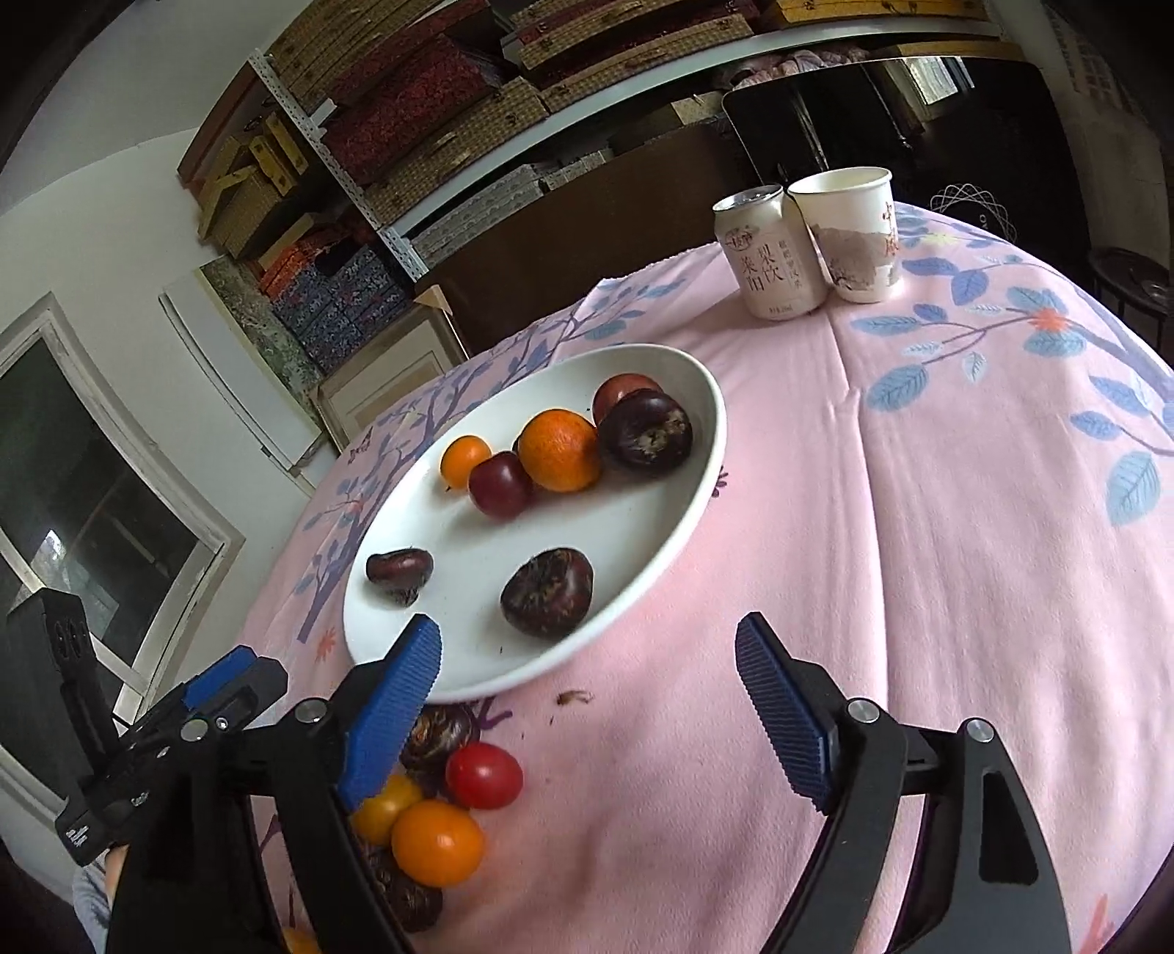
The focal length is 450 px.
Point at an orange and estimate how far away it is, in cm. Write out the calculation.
Location: (556, 445)
Opposite edges: (552, 409), (563, 491)
Apparent size = sqrt((563 - 552)^2 + (491 - 409)^2) = 83 px
Real size ≈ 4.5 cm
Distance = focal length * real size / apparent size = 450 * 4.5 / 83 = 24.4 cm
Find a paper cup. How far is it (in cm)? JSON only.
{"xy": [845, 207], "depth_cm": 19.4}
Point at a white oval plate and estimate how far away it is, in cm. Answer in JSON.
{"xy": [629, 525], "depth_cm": 21.7}
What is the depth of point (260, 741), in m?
0.063
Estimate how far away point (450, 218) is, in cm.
100.3
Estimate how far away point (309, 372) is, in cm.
138.9
